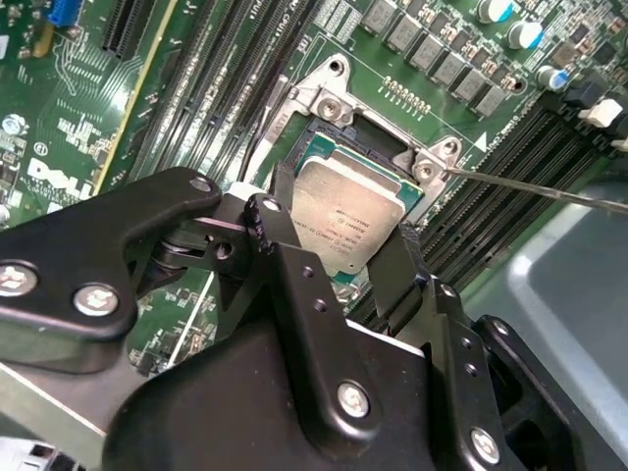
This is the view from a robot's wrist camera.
In the actual world, the cpu near x=347, y=211 is how far from the thin locking lever near x=540, y=188? No need to be exact.
6 centimeters
Could you check which is nearer to the camera, the thin locking lever near x=540, y=188 or the cpu near x=347, y=211?
The thin locking lever
I'd like to know the distance between the spot at pixel x=137, y=326 and the spot at pixel x=464, y=116. No need to be exact.
19 centimeters
